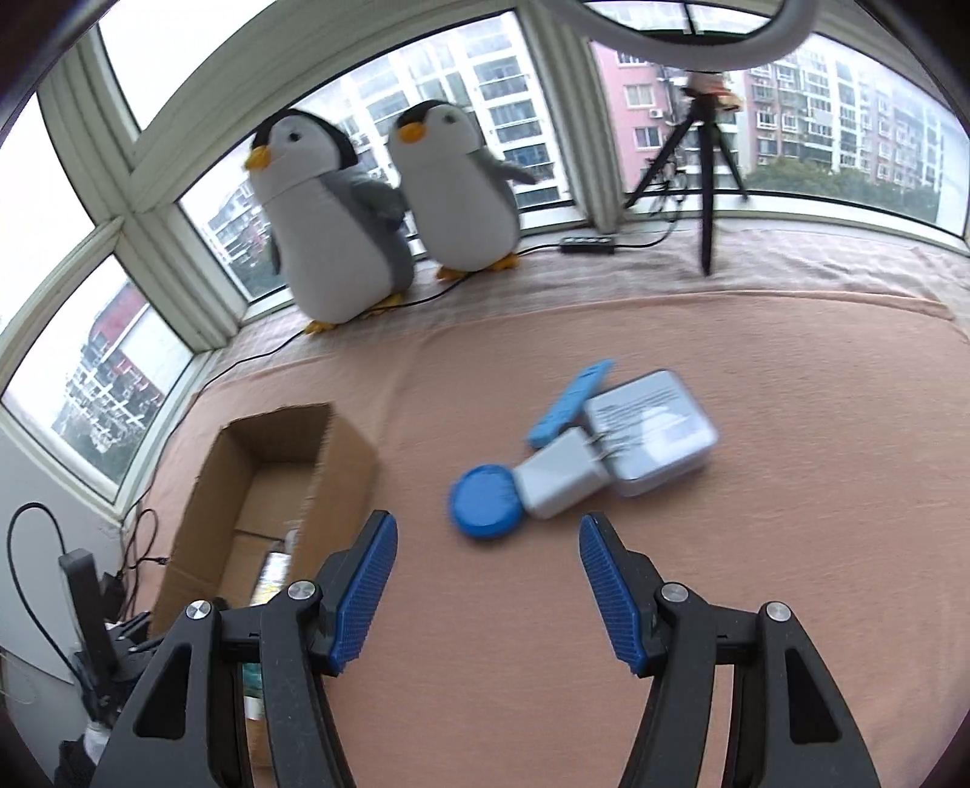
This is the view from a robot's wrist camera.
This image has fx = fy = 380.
[request] Would the centre of the photo get closer to the grey square box located at 655,434 if the grey square box located at 655,434 were nudged slightly rightward?
[reply] No
[request] To shove the grey square box located at 655,434 toward the middle of the image, which side of it do you press on, right or left?
[reply] Right
